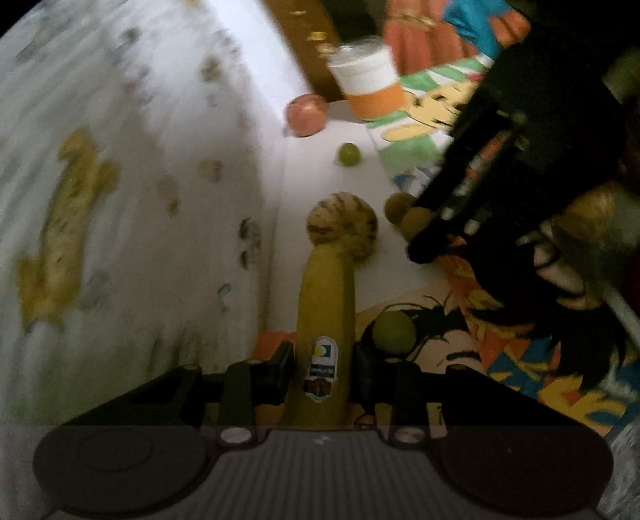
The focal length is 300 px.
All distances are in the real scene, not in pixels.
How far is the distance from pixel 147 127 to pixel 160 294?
97 millimetres

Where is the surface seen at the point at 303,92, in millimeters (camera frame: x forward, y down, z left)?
(416, -301, 30)

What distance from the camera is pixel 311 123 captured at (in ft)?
1.254

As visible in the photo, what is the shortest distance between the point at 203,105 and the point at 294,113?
0.781 ft

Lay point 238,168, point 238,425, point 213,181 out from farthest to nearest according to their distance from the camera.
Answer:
point 238,168
point 213,181
point 238,425

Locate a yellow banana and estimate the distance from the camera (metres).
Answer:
(326,320), 0.149 metres

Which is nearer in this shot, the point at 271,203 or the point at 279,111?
the point at 271,203

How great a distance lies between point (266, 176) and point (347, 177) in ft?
0.306

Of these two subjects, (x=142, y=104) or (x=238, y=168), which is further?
(x=238, y=168)

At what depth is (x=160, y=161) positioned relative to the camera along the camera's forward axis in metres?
0.132

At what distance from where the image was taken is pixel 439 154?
0.872 feet

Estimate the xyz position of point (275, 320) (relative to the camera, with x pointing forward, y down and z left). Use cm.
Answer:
(22.3, 3.3, 3.6)

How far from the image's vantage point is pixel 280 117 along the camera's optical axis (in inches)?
17.01

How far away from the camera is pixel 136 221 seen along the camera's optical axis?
0.324 ft

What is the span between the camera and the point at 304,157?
0.366 metres

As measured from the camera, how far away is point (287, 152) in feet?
1.294

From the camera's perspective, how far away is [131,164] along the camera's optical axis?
9.9 centimetres

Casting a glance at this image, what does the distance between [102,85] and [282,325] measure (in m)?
0.193
